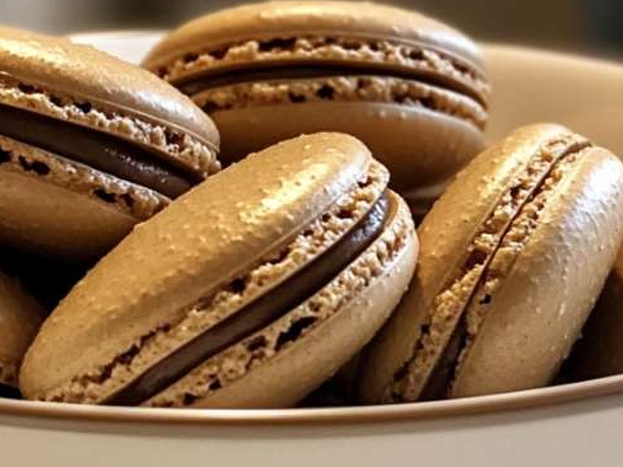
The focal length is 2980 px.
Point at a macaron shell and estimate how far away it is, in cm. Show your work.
Location: (191, 262)
Opposite edges: (23, 387), (357, 140)
Span in pixels = sqrt((357 - 23)^2 + (387 - 140)^2) = 415 px
True span ≈ 5.1 cm
Depth = focal length * true span / span in pixels = 2980 * 5.1 / 415 = 36.6 cm
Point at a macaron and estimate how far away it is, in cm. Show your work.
Location: (236, 286)
Opposite edges: (22, 393), (404, 204)
Span in pixels = sqrt((404 - 22)^2 + (393 - 204)^2) = 426 px
True span ≈ 5.3 cm
Depth = focal length * true span / span in pixels = 2980 * 5.3 / 426 = 37.1 cm
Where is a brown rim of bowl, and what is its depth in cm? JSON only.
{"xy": [260, 415], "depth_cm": 33.8}
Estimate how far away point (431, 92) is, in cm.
44.3
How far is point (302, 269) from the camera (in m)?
0.37
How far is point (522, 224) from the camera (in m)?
0.39
